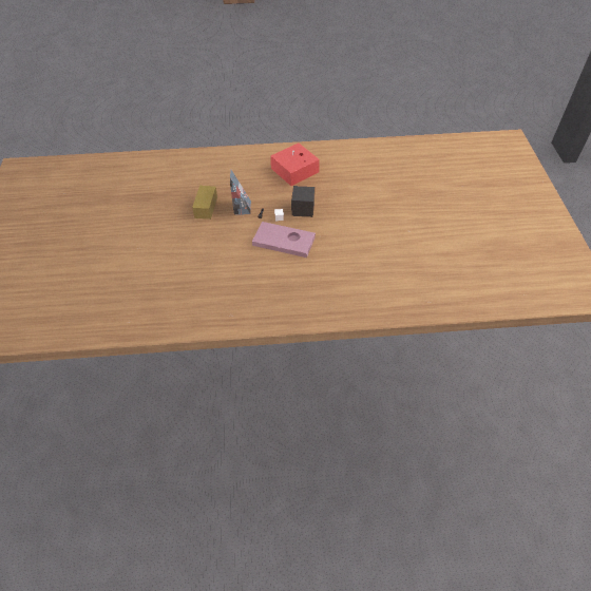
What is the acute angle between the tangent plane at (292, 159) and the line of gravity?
about 90°
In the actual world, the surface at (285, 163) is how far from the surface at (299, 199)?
about 15 centimeters
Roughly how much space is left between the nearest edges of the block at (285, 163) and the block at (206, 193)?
about 16 centimeters
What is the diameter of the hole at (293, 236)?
about 3 centimeters
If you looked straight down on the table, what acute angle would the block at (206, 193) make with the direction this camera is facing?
about 7°
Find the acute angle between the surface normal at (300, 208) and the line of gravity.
about 90°
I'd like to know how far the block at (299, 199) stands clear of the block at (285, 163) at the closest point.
about 6 centimeters
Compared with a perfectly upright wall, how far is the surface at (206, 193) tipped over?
about 89°
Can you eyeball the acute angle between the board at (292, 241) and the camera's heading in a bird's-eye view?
about 72°
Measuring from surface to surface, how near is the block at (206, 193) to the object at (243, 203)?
about 4 centimeters
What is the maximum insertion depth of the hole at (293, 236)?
about 1 centimeter
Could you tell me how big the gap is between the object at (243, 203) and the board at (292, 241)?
about 5 centimeters
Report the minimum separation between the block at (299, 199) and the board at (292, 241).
about 5 centimeters
